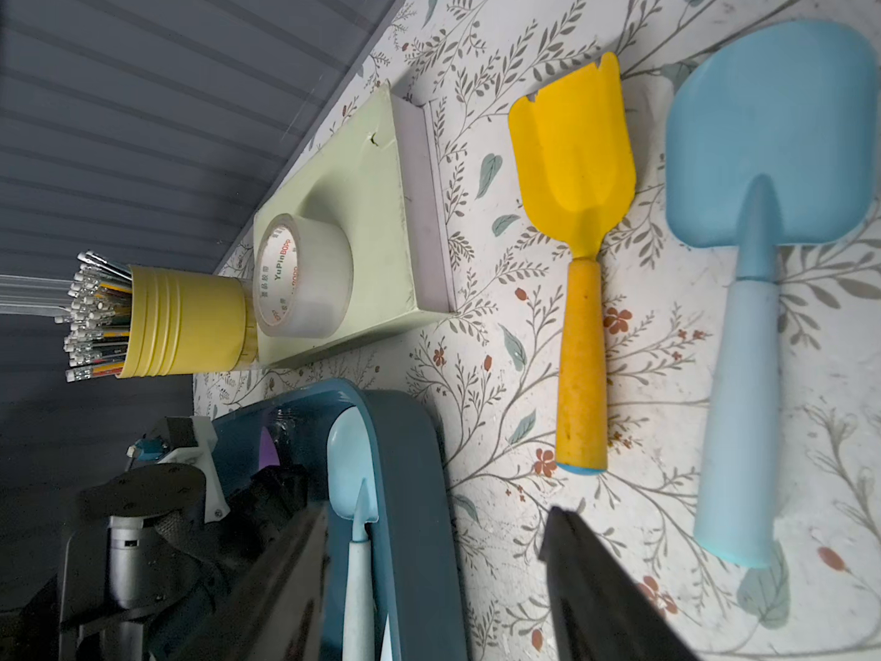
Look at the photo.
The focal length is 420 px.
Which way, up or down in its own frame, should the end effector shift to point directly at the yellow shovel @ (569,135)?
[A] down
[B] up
[B]
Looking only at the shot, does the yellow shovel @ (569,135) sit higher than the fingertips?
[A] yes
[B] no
[A]
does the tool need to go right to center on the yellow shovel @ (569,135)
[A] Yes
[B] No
[A]
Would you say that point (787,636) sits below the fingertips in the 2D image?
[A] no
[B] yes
[B]
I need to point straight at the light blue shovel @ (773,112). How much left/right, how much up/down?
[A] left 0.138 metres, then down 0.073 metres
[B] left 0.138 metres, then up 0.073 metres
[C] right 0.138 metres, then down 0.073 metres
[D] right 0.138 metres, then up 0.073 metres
[D]
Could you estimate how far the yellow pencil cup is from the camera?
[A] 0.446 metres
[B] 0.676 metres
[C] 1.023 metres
[A]
